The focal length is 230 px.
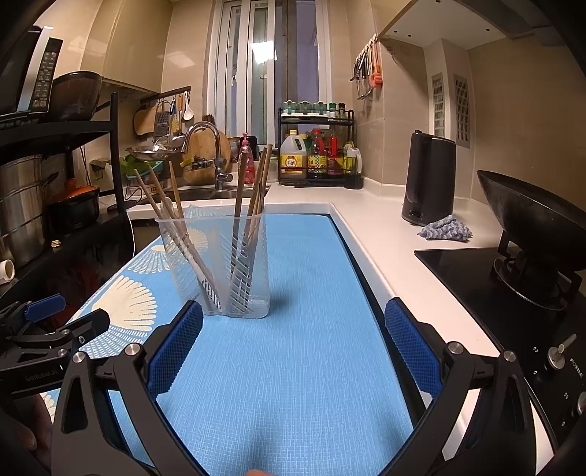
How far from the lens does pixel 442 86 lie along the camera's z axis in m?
0.562

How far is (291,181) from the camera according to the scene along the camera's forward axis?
1.088m

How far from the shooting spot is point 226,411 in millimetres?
168

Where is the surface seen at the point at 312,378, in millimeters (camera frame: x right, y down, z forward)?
(22, 151, 212)

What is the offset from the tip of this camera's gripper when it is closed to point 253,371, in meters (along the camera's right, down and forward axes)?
(-0.046, 0.111, 0.091)

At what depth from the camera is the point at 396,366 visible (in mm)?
214

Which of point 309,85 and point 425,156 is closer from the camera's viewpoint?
point 425,156

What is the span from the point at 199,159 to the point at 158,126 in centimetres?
47.9

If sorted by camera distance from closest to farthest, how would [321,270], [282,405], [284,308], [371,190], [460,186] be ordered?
[282,405], [284,308], [321,270], [460,186], [371,190]

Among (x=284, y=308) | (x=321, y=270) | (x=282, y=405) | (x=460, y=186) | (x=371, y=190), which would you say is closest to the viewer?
(x=282, y=405)

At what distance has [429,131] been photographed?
0.723m

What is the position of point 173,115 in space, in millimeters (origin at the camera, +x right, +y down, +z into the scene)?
(-730, -761, 1077)

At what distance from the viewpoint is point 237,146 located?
119.8 centimetres

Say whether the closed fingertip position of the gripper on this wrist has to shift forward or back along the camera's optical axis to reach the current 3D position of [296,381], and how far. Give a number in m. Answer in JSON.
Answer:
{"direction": "forward", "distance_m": 0.080}

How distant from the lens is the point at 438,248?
0.396 meters

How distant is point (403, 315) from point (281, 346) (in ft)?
0.666

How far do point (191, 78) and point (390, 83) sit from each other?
3.688ft

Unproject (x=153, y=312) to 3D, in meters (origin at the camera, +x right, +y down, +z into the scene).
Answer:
(-0.223, 0.116, 0.297)

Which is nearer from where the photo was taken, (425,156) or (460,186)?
(425,156)

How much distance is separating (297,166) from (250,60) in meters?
0.822

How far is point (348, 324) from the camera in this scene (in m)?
0.291

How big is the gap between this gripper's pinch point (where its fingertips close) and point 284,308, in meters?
0.210

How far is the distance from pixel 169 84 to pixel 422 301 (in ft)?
5.272

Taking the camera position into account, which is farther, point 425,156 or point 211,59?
point 211,59

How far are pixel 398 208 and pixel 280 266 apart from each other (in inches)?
19.09

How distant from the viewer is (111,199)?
2.877ft

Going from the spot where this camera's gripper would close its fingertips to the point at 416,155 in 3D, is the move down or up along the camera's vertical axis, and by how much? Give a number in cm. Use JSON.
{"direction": "up", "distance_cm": 24.1}
